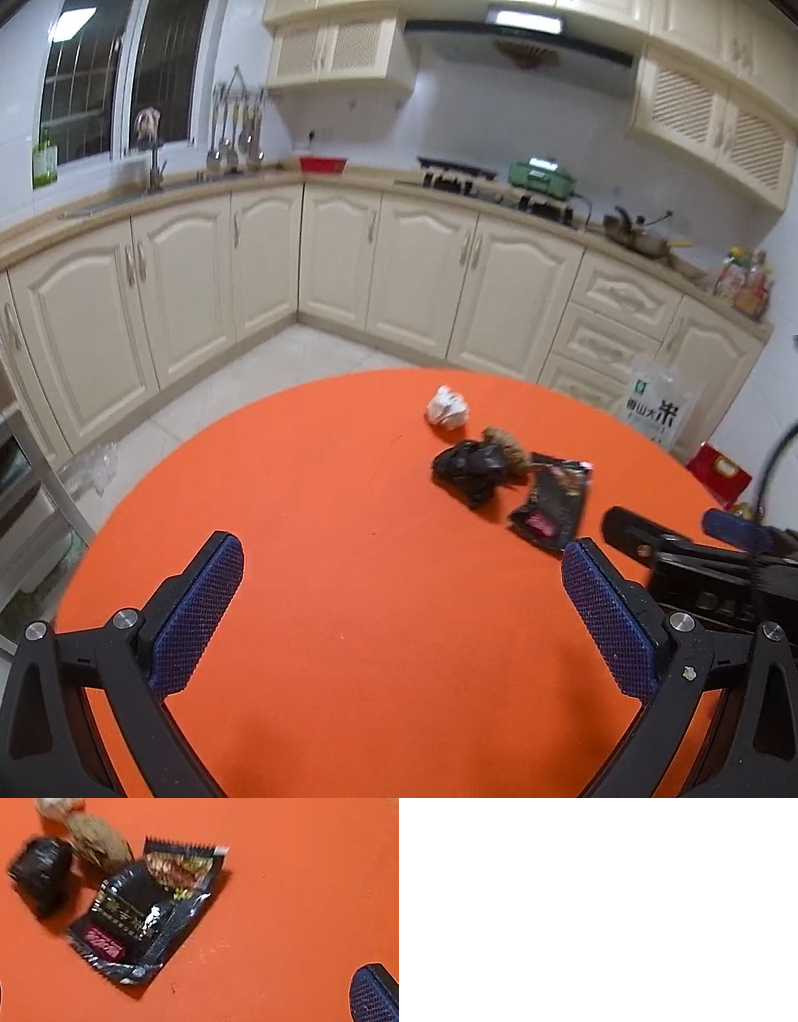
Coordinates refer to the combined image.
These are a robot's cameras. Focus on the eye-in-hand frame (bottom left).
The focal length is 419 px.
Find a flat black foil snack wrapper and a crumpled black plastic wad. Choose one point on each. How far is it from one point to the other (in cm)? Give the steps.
Flat black foil snack wrapper: at (148, 911), depth ≈ 21.8 cm
Crumpled black plastic wad: at (42, 873), depth ≈ 22.2 cm
Gap across the image ≈ 6.1 cm
Depth gap = 22.2 - 21.8 = 0.4 cm
Total distance = √(gap across the image² + depth gap²) = √(6.1² + 0.4²) = 6.1 cm
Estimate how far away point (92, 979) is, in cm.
20.5
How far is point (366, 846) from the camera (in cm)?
24.1
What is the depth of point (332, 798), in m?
0.27
